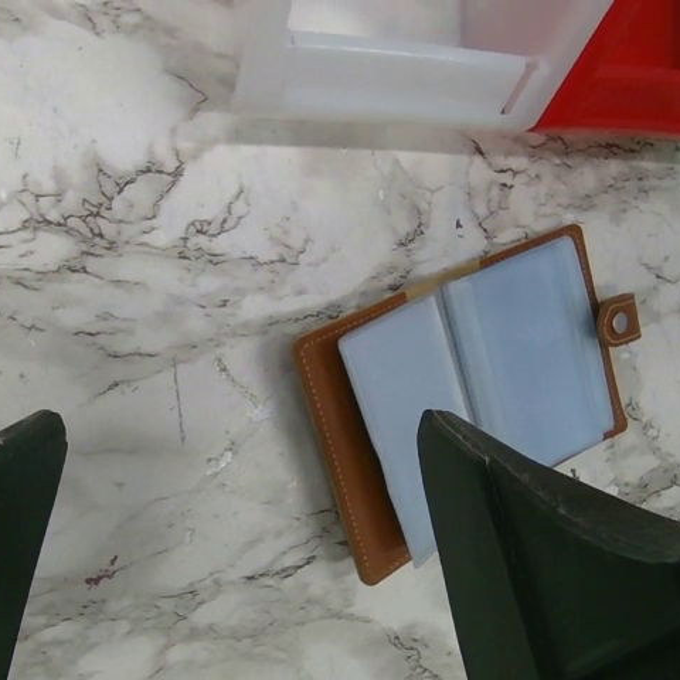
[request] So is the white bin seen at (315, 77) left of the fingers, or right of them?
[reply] right
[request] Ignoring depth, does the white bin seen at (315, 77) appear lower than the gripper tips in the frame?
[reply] no
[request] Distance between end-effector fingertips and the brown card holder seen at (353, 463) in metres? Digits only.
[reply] 0.097
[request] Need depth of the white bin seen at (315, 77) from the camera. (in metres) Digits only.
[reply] 0.196
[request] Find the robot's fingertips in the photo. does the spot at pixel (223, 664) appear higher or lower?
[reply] lower
